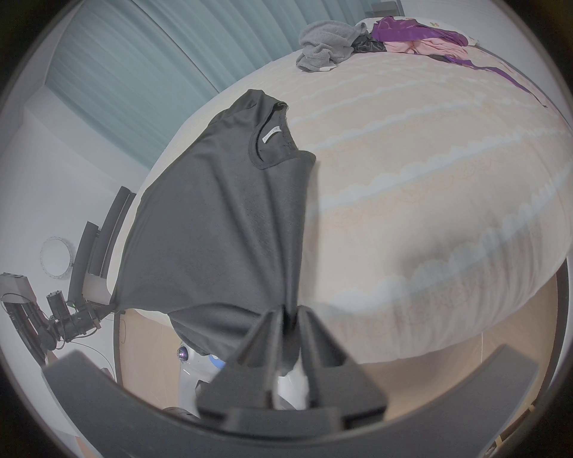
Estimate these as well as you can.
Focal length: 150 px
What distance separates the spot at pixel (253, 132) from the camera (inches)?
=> 8.4 in
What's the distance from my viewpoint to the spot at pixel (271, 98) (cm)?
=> 25.9 cm
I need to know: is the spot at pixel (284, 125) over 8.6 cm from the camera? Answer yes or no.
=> Yes
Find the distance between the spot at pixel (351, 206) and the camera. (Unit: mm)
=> 114 mm
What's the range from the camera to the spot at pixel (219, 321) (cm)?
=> 11.1 cm
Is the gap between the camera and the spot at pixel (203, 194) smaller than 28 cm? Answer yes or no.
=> Yes
